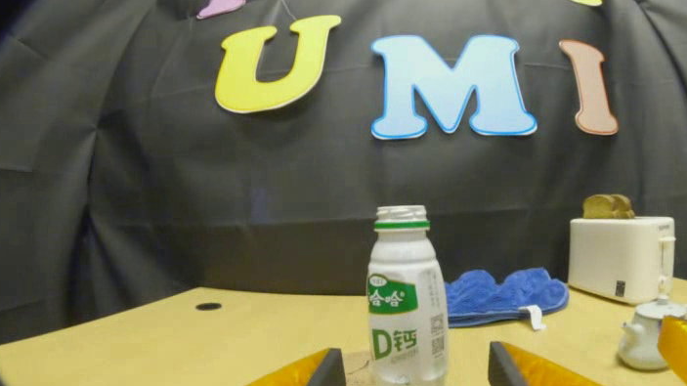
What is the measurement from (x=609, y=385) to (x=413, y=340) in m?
0.220

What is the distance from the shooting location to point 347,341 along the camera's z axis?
16.39 inches

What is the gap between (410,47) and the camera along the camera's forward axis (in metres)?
0.696

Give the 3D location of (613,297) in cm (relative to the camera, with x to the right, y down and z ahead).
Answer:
(46.9, 20.8, 36.9)

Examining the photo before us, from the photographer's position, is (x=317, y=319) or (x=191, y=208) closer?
(x=317, y=319)

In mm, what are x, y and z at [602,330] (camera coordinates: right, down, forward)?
(349, 217, 280)

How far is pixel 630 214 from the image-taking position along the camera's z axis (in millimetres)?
402

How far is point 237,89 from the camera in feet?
2.538

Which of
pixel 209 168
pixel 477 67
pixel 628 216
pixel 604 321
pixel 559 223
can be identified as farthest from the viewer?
pixel 209 168

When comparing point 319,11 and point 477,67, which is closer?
point 477,67

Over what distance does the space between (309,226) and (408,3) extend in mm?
733

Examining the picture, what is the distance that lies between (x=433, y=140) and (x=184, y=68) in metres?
0.810

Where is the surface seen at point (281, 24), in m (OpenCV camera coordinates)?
(-0.206, -0.553, 0.783)

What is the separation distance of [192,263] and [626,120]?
1.267 metres

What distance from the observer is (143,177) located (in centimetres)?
81.4

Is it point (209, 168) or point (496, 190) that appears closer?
point (496, 190)

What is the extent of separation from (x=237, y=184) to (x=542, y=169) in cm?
72.3

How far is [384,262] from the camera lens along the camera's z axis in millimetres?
202

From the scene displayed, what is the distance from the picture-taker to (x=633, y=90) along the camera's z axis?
1.841ft

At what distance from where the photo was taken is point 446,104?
659 millimetres

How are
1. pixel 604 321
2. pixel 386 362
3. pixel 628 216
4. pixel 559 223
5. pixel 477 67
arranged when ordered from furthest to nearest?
1. pixel 477 67
2. pixel 559 223
3. pixel 628 216
4. pixel 604 321
5. pixel 386 362

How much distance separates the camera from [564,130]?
59.9cm

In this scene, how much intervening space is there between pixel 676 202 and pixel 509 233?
0.581 metres
